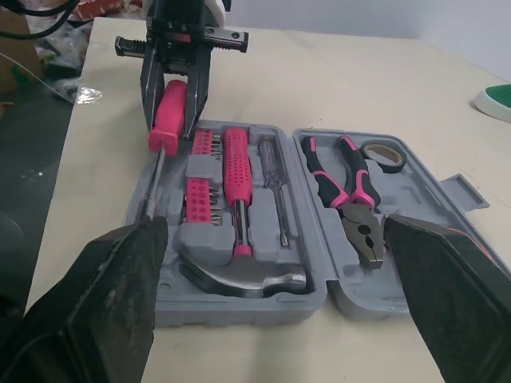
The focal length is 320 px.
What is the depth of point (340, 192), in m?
0.250
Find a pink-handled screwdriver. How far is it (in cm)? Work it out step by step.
Position in the image: (236, 171)
Edges: (224, 191), (251, 191)
Size in pixels = 251 − 224 = 27 px
Real size ≈ 2.1 cm
Depth = focal length × real size ÷ size in pixels = 320 × 2.1 ÷ 27 = 24.9 cm
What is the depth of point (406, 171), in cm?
30.4
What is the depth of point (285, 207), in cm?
23.5
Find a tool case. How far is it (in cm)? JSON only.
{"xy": [366, 294], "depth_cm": 19.2}
